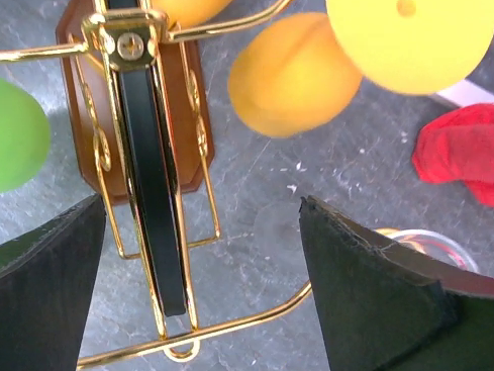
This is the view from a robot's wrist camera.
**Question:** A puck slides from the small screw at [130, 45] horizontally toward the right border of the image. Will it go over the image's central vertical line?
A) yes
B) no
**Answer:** A)

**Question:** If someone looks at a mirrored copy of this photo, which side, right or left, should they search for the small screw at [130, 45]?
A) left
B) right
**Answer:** B)

